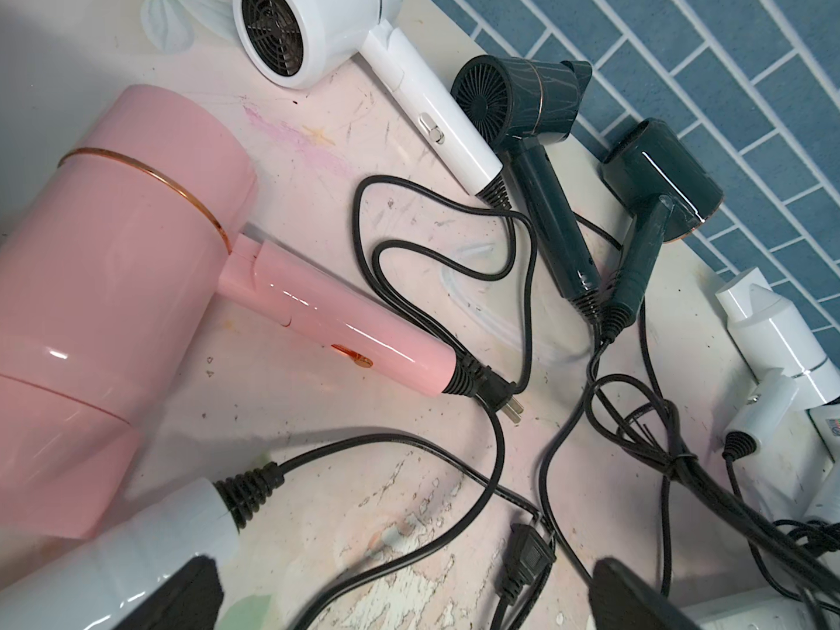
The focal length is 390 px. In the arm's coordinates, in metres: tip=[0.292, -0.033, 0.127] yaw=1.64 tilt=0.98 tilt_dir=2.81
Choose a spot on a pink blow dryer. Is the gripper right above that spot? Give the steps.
Pink blow dryer: pixel (0, 439)
Where the gripper would land: (285, 537)
Offset right in the image ≈ -0.100 m
Offset up in the image ≈ 0.029 m
Image right, in the arm's axes = (cos(yaw), sin(yaw)) = (cos(1.64), sin(1.64)) = (-0.069, 0.998)
Image up, in the arm's axes = (-sin(yaw), cos(yaw)) = (-0.998, -0.069)
Move = offset right × image right + offset up × image up = -0.100 × (-0.069, 0.998) + 0.029 × (-0.998, -0.069) = (-0.022, -0.102) m
Target = tip + move = (0.292, -0.033) + (-0.022, -0.102) = (0.270, -0.135) m
Length of the move = √((-0.022)² + (-0.102)²) = 0.104 m
Lined up (within 0.02 m)? 0.104 ≥ 0.02, so no
